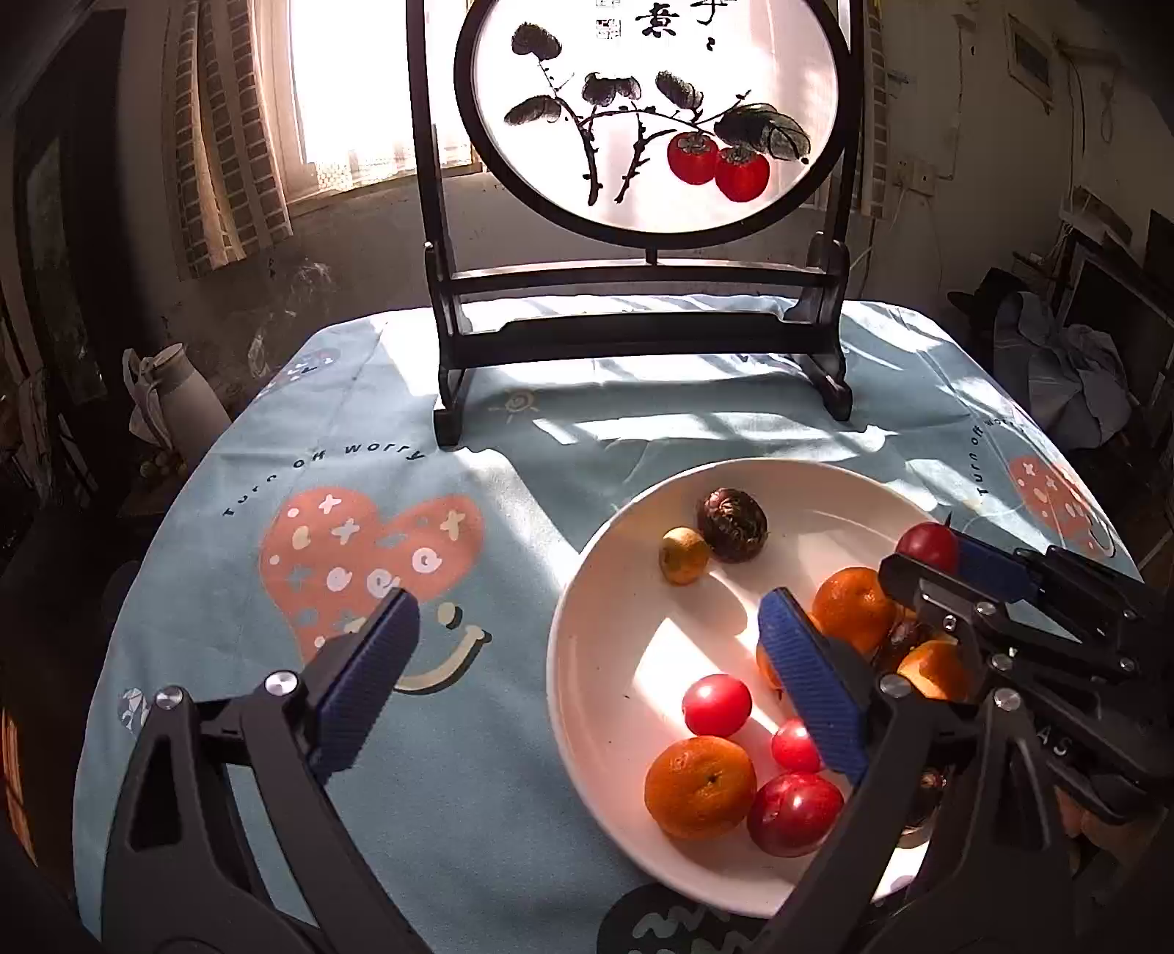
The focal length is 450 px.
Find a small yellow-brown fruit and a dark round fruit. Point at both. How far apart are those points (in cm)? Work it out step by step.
Small yellow-brown fruit: pixel (684, 556), depth ≈ 22.8 cm
Dark round fruit: pixel (732, 525), depth ≈ 23.8 cm
Offset in the image plane ≈ 3.2 cm
Depth offset = 23.8 − 22.8 = 1.0 cm
Total distance = √(offset in the image plane² + depth offset²) = √(3.2² + 1.0²) = 3.4 cm
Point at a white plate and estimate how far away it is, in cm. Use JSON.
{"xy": [610, 646], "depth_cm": 20.4}
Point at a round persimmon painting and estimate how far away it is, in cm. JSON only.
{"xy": [646, 111], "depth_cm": 25.5}
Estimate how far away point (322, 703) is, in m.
0.07
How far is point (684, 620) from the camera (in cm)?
22.2
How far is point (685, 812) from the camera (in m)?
0.13
